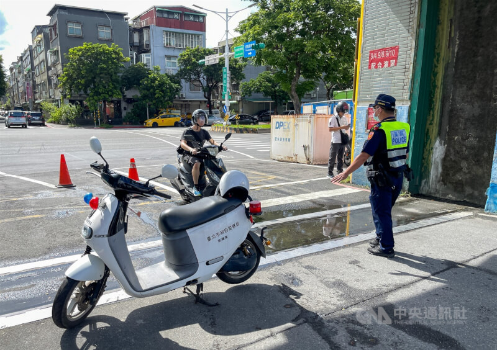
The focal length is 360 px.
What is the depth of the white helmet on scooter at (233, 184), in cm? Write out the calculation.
Opposite edges: (233, 169), (233, 198)
True size ≈ 27.9 cm
Apparent size = 198 - 169 = 29 px
Depth = focal length * true size / apparent size = 360 * 27.9 / 29 = 346.3 cm
